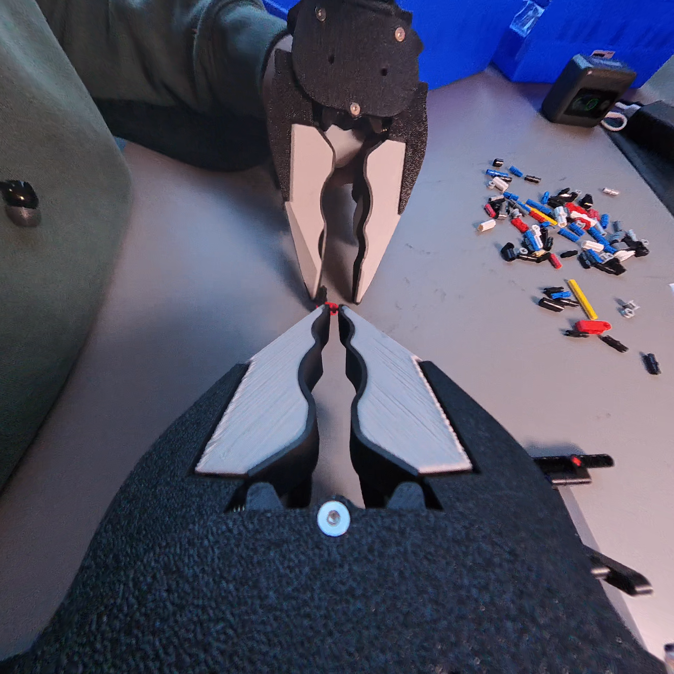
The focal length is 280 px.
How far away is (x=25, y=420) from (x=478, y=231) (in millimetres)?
350

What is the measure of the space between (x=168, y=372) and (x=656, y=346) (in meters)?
0.361

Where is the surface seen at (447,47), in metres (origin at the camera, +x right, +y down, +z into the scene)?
(0.136, -0.356, 0.348)

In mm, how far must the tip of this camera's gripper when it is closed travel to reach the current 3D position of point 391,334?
65

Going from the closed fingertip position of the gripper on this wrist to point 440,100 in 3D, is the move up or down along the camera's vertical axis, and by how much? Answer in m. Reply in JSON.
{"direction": "up", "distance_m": 0.307}

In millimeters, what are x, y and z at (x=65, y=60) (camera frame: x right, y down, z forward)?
(-184, -188, 192)

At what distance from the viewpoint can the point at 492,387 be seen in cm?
19.3

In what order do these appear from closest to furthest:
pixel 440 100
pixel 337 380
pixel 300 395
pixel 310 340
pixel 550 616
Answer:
1. pixel 550 616
2. pixel 300 395
3. pixel 310 340
4. pixel 337 380
5. pixel 440 100

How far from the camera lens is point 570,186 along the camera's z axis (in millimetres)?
320

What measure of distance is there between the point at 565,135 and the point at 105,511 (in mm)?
598

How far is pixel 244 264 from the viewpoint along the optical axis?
218 millimetres

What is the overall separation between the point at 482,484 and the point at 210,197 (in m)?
0.281

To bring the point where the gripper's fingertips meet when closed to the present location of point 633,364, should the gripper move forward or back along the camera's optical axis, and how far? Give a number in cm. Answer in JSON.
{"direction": "forward", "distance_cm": 6.2}

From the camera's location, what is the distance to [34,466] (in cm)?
14.3

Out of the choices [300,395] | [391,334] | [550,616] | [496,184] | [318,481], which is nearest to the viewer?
[550,616]

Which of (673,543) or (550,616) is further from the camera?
(673,543)

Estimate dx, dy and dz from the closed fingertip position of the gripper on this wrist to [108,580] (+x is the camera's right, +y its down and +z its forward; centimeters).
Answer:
(-3.8, 5.5, -10.5)

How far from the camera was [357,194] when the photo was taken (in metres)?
0.217

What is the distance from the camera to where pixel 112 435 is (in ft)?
0.503

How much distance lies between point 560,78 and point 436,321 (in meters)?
0.425

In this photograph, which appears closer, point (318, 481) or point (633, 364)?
point (318, 481)

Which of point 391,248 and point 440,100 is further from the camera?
point 440,100

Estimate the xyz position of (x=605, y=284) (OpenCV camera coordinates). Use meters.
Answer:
(0.239, -0.047, 0.252)

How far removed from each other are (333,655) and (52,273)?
222 mm

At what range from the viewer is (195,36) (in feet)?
0.689

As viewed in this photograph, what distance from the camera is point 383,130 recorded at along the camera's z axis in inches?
6.96

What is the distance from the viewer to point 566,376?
0.203 metres
